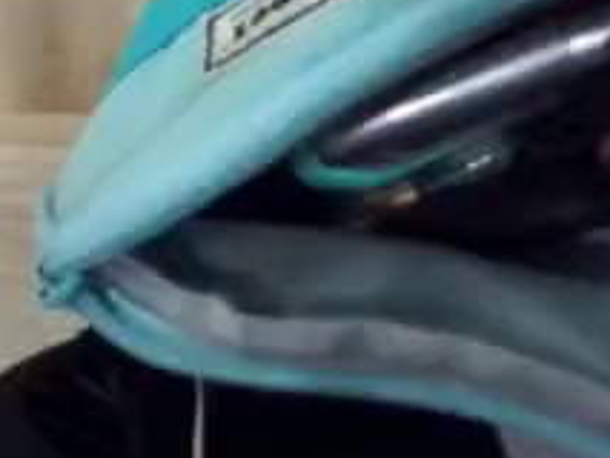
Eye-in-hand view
Point <582, 213> appears at a camera distance of 0.202 m.
In this image, the depth of point <482, 253> is roughly 0.202 m.
From the look of it, point <302, 399> is 0.157 m from the camera.
Depth comparison of point <476, 204> and point <24, 150>: the farther is point <24, 150>.
From the look of it, point <514, 259> is 0.202 m from the camera.
